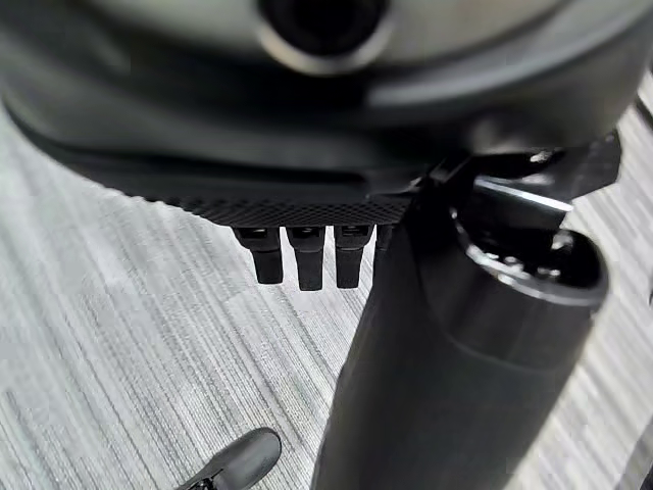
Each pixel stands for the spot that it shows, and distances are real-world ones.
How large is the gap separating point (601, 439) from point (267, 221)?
1103mm

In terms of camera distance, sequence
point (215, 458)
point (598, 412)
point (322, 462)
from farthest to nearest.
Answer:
point (598, 412) → point (215, 458) → point (322, 462)

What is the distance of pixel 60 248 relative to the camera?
61.3cm

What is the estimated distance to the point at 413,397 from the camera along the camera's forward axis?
0.238 ft

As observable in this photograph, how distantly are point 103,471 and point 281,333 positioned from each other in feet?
1.223

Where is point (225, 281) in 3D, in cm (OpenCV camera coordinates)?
(-24.3, 5.1, 65.3)

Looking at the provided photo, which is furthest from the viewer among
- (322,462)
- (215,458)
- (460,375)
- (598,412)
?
(598,412)

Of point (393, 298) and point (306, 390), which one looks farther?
point (306, 390)

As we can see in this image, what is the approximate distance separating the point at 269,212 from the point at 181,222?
0.672m

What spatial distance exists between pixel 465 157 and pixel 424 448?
2.65 inches

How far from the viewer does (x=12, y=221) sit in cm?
61.0

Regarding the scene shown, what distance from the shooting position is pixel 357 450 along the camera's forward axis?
0.091 meters

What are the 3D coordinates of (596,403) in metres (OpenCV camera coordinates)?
(0.676, 0.389, 0.816)

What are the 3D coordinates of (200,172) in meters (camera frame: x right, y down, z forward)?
(-0.027, -0.017, 0.060)

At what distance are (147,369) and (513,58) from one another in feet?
2.323

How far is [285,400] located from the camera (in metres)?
0.612

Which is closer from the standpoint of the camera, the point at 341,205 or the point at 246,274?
the point at 341,205

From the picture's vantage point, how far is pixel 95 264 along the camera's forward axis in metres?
0.617

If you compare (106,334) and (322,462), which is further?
(106,334)

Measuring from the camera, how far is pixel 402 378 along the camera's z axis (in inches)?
2.91

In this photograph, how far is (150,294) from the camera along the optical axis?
2.034 ft

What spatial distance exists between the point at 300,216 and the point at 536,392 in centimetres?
6.9

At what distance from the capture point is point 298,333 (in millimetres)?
656
